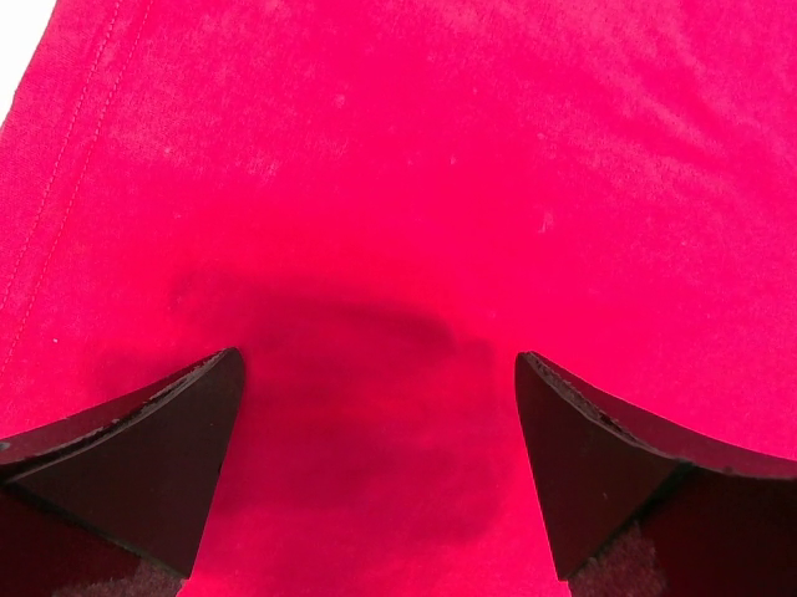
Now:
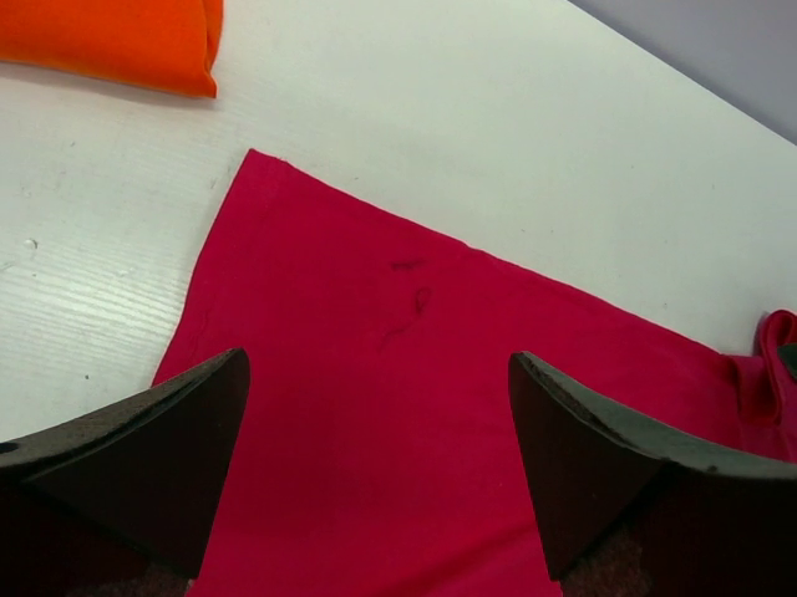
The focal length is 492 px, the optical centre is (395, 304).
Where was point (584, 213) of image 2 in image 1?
out of view
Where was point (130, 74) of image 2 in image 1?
out of view
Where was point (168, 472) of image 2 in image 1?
on the gripper
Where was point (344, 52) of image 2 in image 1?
out of view
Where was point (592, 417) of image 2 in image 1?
on the gripper
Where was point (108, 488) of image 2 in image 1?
on the gripper
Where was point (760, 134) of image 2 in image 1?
out of view
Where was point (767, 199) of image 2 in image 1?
out of view
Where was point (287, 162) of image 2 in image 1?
out of view
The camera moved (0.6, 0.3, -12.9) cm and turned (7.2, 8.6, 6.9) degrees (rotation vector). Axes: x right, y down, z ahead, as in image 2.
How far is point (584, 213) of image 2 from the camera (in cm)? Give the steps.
In image 1: out of view, so can't triangulate
Depth by eye ≈ 37.4 cm
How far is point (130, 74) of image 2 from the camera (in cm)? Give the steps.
In image 1: out of view, so can't triangulate
Depth by eye ≈ 23.8 cm
